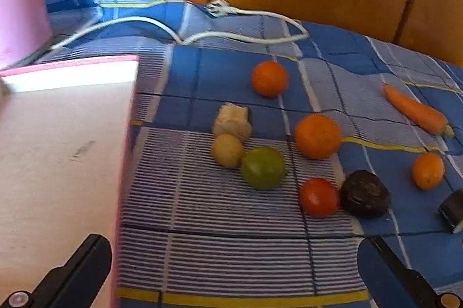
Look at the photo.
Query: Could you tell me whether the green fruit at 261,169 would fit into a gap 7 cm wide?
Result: Yes
